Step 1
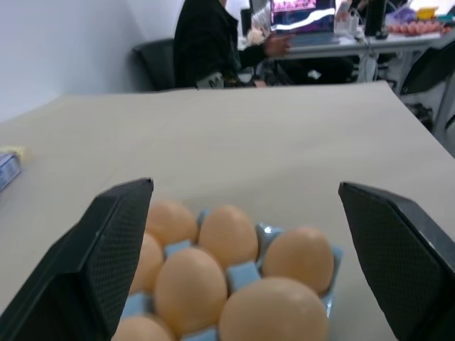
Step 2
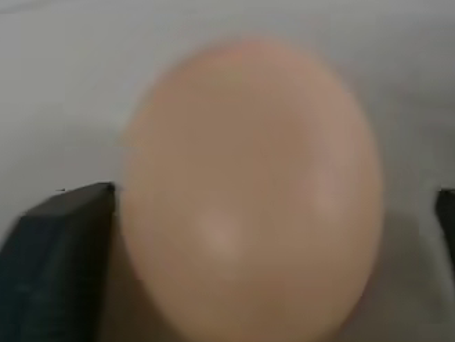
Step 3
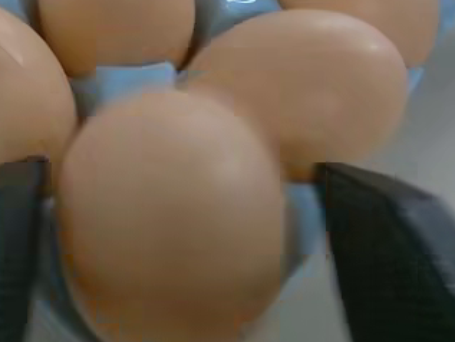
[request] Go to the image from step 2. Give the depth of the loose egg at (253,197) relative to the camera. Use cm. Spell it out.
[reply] seven centimetres
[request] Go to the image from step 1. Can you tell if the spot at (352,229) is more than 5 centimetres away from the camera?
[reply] yep
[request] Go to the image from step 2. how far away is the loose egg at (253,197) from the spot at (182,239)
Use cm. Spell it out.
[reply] one centimetre
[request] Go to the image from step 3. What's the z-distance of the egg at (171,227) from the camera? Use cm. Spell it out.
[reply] eight centimetres
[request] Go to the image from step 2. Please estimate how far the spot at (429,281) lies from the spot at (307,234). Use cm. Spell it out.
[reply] four centimetres
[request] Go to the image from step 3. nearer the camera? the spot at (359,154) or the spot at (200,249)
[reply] the spot at (200,249)
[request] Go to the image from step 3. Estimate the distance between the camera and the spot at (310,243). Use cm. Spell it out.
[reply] eleven centimetres
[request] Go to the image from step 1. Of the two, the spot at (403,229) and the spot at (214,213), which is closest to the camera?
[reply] the spot at (403,229)
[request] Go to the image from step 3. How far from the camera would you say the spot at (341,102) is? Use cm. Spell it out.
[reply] eleven centimetres
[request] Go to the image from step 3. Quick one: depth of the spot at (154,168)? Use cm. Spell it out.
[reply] eight centimetres
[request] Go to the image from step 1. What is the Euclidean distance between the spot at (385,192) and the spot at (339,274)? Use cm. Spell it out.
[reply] thirteen centimetres
